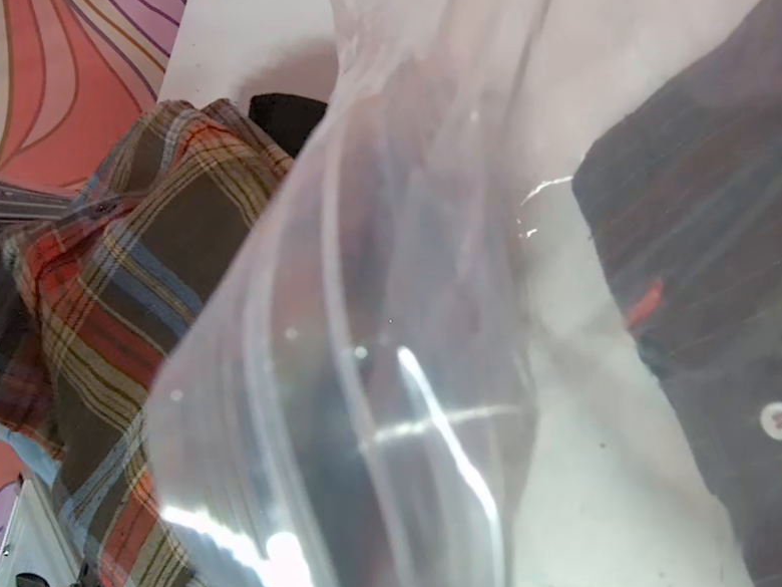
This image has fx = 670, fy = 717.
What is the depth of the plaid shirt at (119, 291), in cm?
34.9
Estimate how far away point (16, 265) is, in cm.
34.6
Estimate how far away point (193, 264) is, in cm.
31.6
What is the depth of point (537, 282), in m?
0.307
